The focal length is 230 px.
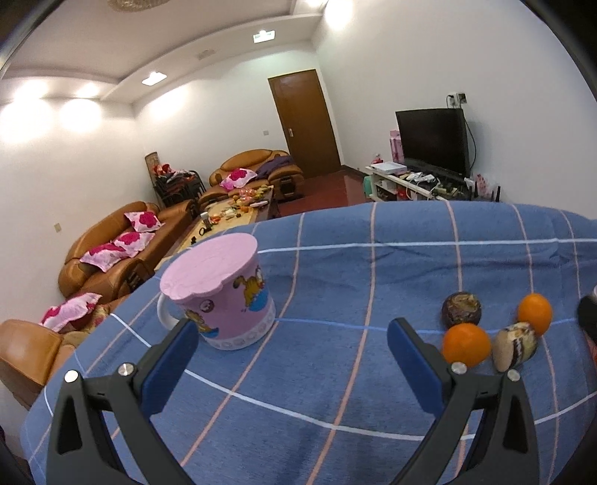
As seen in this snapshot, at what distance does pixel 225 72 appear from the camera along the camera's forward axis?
2993mm

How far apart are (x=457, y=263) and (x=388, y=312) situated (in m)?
0.09

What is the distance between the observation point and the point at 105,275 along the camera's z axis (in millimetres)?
1414

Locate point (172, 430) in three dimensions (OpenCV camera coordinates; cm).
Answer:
(-9.9, 14.5, 12.8)

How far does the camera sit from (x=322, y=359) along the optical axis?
171 millimetres

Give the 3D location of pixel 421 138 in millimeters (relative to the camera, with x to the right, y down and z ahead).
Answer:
(971, -876, 1348)

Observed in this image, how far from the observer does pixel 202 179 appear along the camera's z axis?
3822 millimetres

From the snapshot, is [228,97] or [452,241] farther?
[228,97]

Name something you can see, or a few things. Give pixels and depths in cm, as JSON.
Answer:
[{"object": "dark television", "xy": [432, 140], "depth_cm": 123.8}, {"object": "wooden door", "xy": [304, 123], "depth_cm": 361.9}]

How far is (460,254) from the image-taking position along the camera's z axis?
178 millimetres

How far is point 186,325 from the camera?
0.305 ft

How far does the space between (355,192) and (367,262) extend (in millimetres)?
2947

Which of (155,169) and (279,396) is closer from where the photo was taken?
(279,396)

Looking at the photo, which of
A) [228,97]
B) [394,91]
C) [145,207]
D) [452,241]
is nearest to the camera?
[452,241]

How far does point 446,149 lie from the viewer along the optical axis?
3.747 ft

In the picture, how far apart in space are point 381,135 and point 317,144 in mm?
1785

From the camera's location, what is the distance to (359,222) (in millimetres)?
242

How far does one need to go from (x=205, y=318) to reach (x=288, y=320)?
3.26 inches
